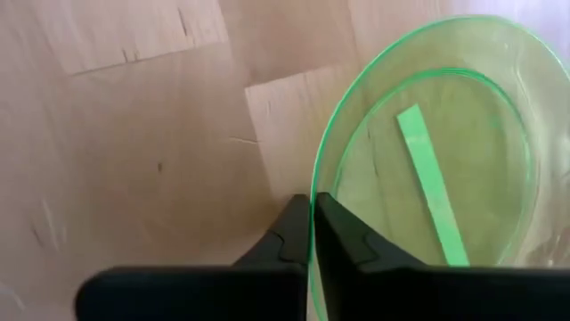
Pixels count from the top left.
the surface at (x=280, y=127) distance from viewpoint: 10 cm.
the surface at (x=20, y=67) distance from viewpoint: 8 cm.
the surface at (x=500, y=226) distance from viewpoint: 15 cm.
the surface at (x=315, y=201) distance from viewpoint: 10 cm.
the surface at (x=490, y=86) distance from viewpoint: 13 cm.
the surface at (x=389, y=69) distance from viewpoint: 12 cm.
